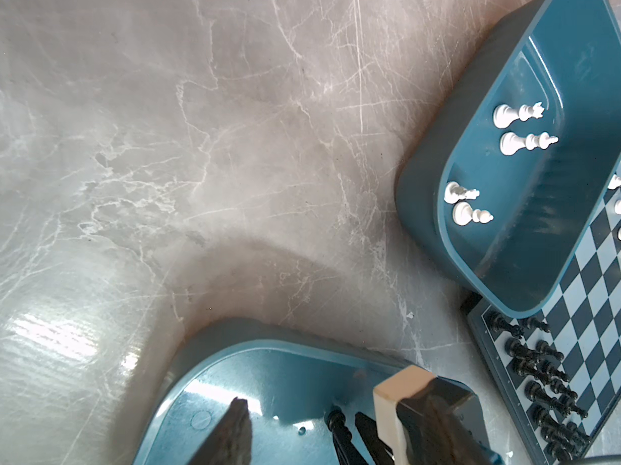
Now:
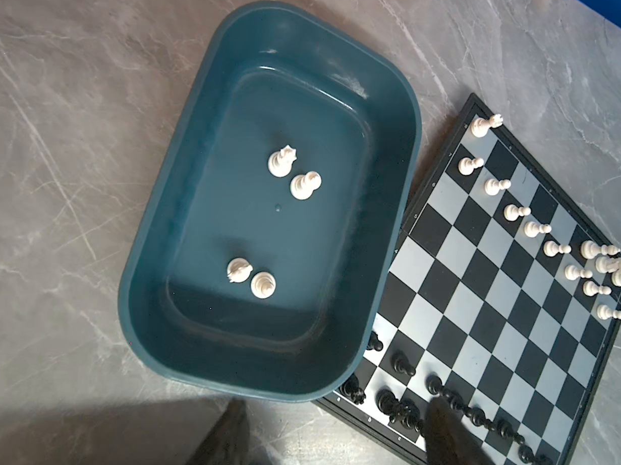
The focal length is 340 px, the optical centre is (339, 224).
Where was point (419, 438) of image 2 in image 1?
[521, 386]
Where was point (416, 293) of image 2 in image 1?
hidden
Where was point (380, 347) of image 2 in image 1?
hidden
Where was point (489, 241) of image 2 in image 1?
[604, 250]
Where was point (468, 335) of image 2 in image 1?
[570, 319]
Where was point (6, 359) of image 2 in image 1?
[277, 189]
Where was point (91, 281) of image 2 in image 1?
[353, 150]
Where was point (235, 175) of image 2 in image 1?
hidden
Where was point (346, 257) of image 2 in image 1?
[518, 217]
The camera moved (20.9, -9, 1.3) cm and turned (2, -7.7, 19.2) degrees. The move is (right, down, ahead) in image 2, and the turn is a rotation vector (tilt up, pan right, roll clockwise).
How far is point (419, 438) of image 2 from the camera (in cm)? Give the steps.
Match in image 1: (521, 386)
Lens distortion: small, but non-square pixels can throw off triangulation
Estimated depth ≈ 31.2 cm
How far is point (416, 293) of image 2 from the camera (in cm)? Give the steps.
Match in image 1: hidden, so can't triangulate
Estimated depth ≈ 31.6 cm
